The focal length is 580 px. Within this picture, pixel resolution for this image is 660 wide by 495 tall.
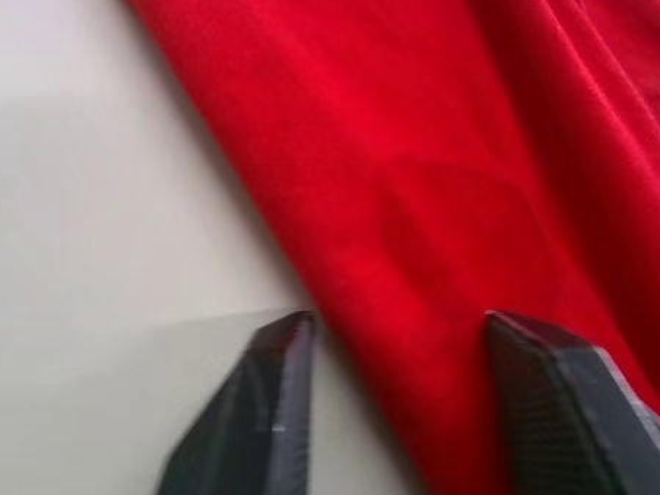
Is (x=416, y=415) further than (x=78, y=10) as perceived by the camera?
No

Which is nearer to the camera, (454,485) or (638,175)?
(454,485)

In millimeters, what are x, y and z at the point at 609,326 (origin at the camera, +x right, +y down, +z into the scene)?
(54, 15, 108)

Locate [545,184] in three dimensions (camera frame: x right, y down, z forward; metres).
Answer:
(0.046, -0.013, 0.122)

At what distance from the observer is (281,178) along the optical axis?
106 millimetres

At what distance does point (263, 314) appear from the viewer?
0.107m

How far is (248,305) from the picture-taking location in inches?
4.24

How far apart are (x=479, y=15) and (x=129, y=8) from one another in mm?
85

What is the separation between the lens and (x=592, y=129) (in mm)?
122

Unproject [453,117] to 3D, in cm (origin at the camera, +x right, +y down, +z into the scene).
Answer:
(2.7, -2.8, 12.8)

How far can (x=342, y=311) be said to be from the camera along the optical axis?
0.096 metres

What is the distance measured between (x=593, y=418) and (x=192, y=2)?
0.110m

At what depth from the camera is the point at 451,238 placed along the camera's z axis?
0.351ft

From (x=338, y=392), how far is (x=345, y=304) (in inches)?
0.57

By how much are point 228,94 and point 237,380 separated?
6.3cm

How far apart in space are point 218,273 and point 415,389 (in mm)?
44

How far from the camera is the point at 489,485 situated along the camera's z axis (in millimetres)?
84

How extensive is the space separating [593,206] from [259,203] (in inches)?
2.68

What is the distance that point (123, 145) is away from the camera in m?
0.120

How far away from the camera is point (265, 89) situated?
115 millimetres
